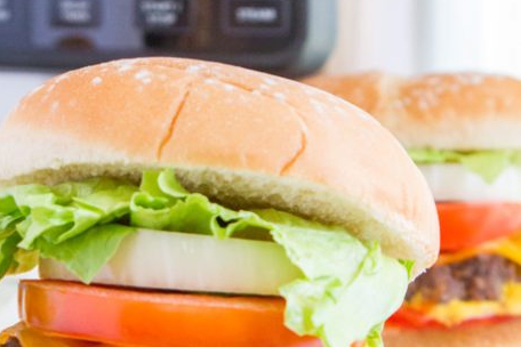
Give the true size of the top bun near (219, 145) along its longest axis. Measure in inches. Number only. 3.8
Can you estimate how far the hamburger near (192, 304) is from the top bun near (219, 145) (inches)? Number only. 1.4
